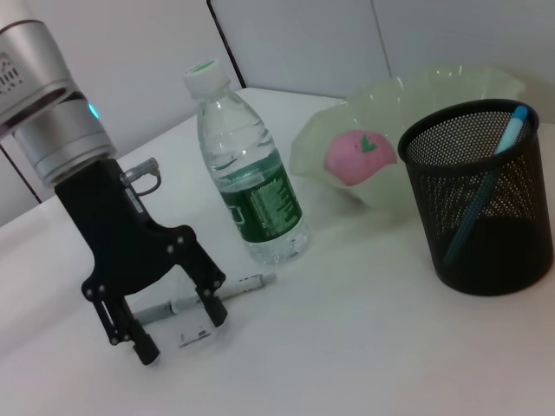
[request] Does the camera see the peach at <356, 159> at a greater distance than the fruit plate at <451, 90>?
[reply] nope
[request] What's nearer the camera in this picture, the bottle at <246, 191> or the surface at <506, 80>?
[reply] the bottle at <246, 191>
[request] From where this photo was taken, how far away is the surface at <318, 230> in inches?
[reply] 19.3 inches
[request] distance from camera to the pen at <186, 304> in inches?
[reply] 17.9 inches
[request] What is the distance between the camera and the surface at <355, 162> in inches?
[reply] 18.6 inches
